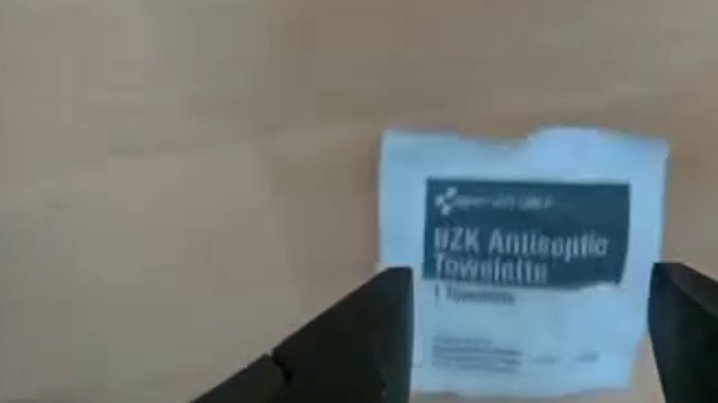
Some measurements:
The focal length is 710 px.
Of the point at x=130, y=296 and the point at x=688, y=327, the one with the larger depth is the point at x=130, y=296.
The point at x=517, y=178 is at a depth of 122 mm.
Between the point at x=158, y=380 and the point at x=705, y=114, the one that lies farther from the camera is the point at x=158, y=380.
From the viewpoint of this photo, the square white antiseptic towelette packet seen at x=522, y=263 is 129 mm away.
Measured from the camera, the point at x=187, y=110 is 128 mm away.
